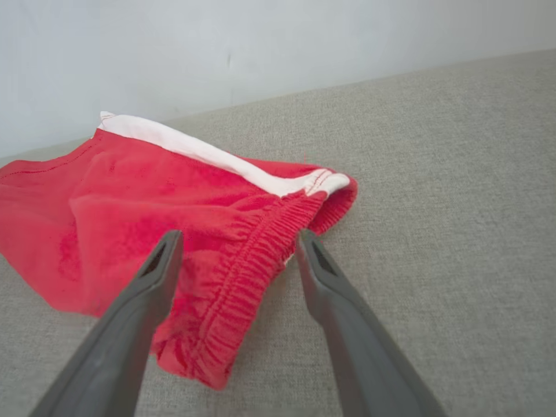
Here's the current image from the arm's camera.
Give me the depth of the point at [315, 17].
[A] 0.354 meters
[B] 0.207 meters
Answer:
[A]
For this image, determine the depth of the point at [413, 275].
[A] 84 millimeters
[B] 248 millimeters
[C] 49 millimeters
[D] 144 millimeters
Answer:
[D]
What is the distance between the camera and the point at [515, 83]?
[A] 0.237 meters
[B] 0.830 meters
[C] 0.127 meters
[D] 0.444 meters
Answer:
[A]
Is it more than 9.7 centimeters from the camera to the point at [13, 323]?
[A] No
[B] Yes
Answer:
[B]
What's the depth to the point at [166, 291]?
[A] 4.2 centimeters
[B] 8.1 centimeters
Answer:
[B]
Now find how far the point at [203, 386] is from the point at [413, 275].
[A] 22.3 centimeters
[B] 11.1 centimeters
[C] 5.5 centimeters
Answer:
[B]
